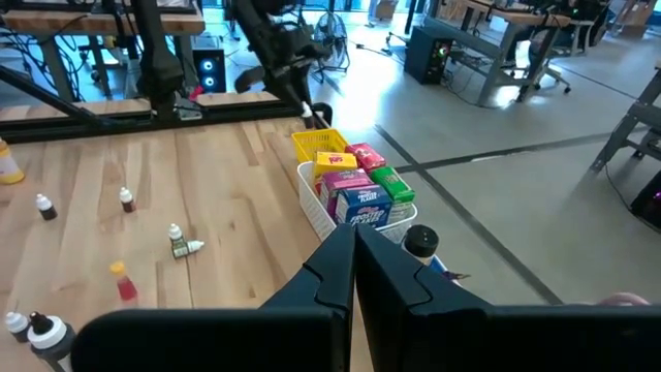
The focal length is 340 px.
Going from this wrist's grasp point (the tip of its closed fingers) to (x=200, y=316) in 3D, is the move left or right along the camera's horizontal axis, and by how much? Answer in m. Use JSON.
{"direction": "left", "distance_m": 0.024}

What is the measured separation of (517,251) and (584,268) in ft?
1.120

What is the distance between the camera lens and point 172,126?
32.20 inches

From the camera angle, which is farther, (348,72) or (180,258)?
(348,72)

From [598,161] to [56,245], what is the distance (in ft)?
10.635

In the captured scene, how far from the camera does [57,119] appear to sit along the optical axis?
0.759 m

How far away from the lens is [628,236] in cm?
198.9

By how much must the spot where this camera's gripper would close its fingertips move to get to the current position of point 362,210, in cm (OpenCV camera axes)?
(3.8, 2.0, 38.1)

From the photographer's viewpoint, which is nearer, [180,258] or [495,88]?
[180,258]

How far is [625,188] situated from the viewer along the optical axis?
2.383m

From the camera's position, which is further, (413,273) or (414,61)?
(414,61)

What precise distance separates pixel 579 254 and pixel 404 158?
115.8 centimetres

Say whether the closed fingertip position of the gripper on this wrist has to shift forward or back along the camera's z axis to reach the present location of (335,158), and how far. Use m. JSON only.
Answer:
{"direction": "forward", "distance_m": 0.449}

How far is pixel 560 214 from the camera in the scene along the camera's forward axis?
2.085 meters

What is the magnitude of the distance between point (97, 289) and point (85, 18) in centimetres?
146.0

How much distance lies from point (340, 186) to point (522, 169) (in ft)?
7.805

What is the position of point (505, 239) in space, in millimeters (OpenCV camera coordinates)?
(982, 308, 1857)

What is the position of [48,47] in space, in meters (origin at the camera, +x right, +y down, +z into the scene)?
(-1.221, -0.594, 1.448)

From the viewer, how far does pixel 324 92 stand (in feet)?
10.266

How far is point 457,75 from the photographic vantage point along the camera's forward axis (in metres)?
3.578

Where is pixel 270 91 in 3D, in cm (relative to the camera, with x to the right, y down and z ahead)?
(-9.8, -15.5, 56.5)

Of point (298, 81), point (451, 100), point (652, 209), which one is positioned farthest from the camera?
point (451, 100)

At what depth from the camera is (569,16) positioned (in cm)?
276.0

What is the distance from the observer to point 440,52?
333.3 cm

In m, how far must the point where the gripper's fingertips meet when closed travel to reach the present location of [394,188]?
0.417

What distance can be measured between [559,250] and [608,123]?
2214 mm

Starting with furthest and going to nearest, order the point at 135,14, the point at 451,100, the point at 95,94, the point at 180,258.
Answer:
the point at 451,100, the point at 95,94, the point at 135,14, the point at 180,258
